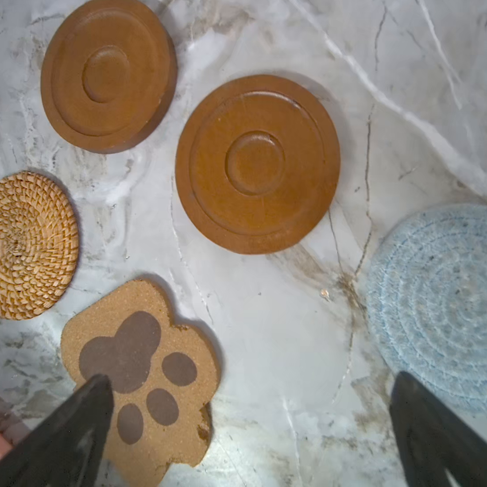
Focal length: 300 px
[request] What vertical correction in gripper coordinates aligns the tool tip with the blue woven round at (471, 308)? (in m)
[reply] down 0.027 m
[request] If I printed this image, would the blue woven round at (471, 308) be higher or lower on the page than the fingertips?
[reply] higher
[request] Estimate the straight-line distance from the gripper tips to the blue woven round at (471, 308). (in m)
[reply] around 0.140 m
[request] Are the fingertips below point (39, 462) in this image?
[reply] no
